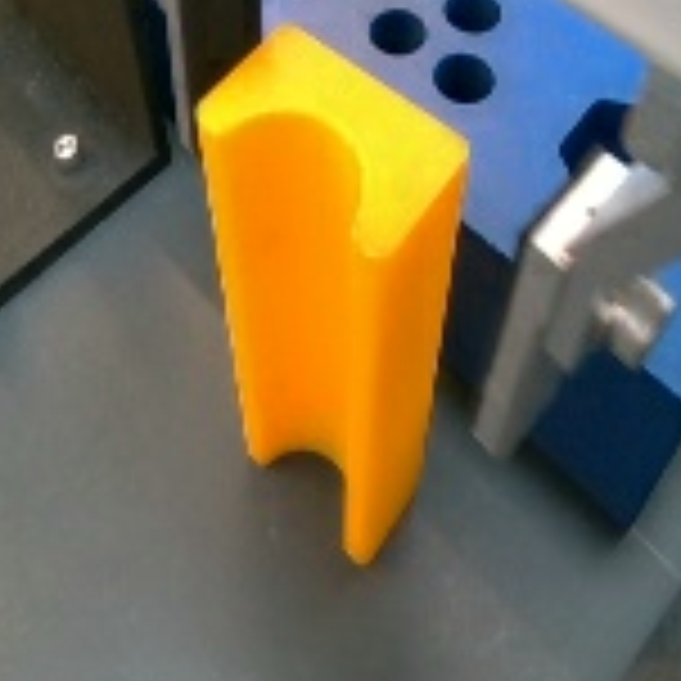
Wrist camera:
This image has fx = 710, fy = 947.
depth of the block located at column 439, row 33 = 23.2 centimetres
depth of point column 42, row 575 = 19.9 centimetres
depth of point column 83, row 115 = 28.0 centimetres
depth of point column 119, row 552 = 20.2 centimetres
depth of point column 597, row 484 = 20.7 centimetres
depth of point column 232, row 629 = 19.3 centimetres
